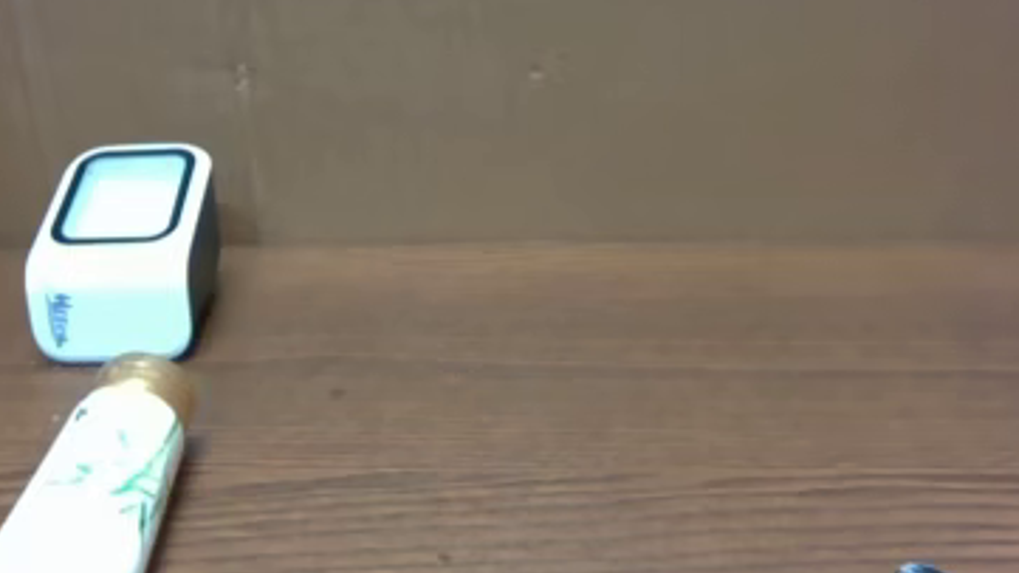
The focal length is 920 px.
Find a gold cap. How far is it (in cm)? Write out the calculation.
Location: (159, 376)
Edges: (108, 364), (197, 402)
Size in the image = √((197 − 108)² + (402 − 364)²) = 97 px
Actual size ≈ 4.5 cm
Depth = focal length × actual size / size in the image = 920 × 4.5 / 97 = 42.7 cm
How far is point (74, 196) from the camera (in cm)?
53.3
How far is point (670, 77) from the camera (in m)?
0.59
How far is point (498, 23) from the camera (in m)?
0.58
